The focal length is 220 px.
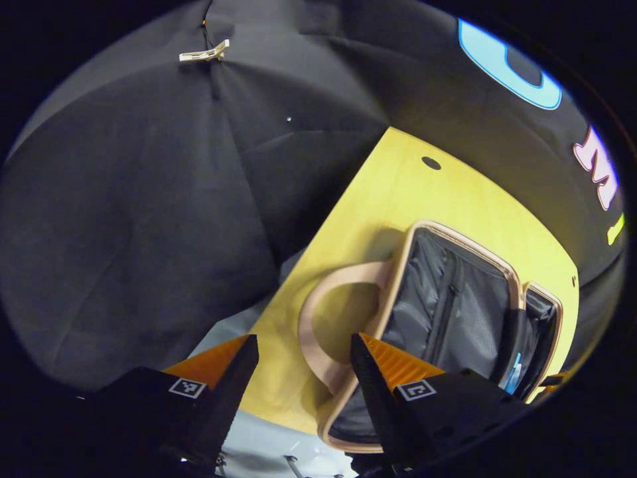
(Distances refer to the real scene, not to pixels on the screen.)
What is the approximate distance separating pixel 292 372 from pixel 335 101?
626mm

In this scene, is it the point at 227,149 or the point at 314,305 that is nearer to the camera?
the point at 314,305

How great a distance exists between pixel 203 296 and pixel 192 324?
0.158 m

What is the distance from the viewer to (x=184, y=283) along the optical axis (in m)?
0.453

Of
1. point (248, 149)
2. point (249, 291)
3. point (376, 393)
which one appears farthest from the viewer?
point (249, 291)

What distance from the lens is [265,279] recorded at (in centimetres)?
64.6

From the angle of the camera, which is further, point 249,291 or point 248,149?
point 249,291

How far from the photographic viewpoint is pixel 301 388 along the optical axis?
172 mm

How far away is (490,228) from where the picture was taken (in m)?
0.370

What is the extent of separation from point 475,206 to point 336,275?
1.375 ft

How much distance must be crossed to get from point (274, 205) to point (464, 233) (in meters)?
0.456

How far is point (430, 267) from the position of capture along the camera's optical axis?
227 mm

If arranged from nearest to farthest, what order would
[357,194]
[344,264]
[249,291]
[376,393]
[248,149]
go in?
[376,393], [344,264], [357,194], [248,149], [249,291]

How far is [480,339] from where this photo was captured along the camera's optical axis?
7.20 inches

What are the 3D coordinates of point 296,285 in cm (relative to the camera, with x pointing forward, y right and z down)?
(24.8, -2.5, 6.2)

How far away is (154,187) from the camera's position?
298mm

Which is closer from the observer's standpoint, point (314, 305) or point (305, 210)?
point (314, 305)

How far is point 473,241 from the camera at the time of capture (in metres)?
0.238

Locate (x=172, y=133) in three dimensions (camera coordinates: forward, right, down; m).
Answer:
(0.267, -0.254, -0.215)

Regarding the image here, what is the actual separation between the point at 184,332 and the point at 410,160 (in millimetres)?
874

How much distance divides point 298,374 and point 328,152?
587 millimetres

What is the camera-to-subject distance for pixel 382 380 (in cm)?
7.9

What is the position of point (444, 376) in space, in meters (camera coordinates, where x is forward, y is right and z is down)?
(0.064, 0.058, 0.070)
